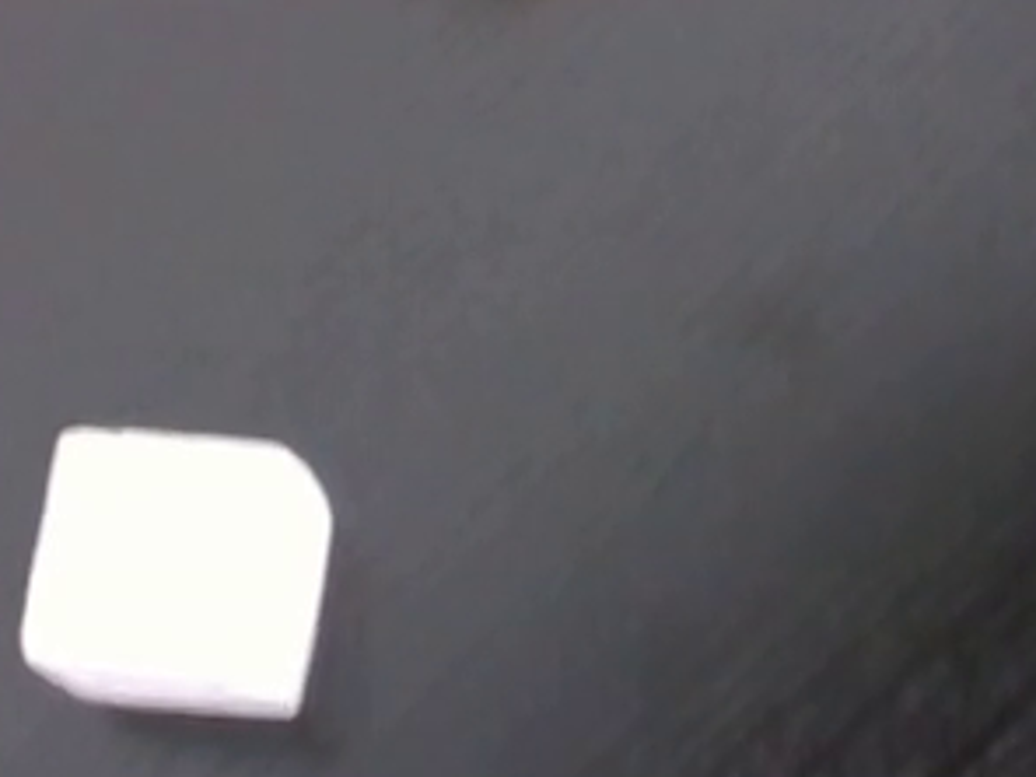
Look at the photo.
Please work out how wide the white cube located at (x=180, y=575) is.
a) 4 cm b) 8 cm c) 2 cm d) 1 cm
a

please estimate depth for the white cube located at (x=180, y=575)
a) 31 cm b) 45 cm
a

